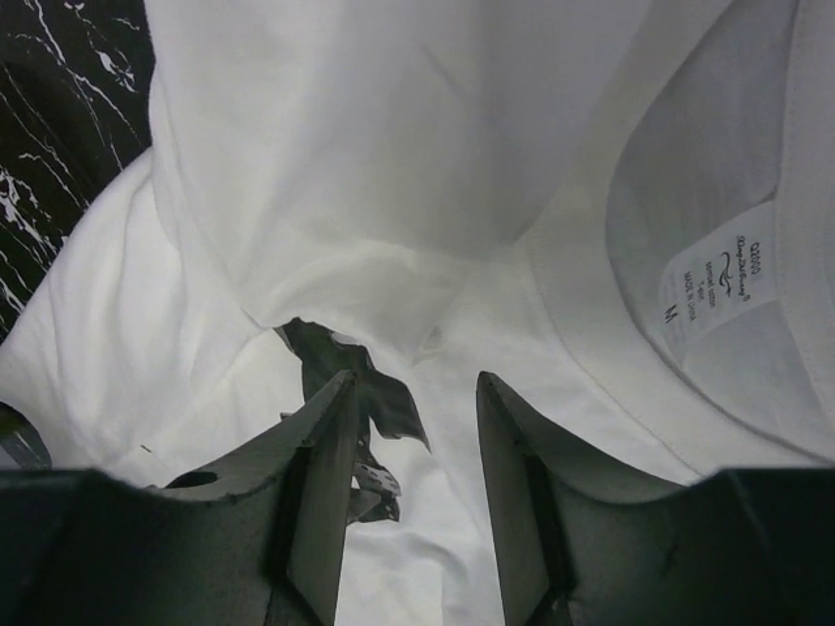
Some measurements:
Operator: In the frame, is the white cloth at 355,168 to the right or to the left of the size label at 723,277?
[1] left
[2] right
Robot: 1
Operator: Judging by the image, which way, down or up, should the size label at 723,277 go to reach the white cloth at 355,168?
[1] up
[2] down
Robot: 1
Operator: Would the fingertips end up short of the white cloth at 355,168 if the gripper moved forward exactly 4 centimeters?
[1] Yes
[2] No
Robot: 1
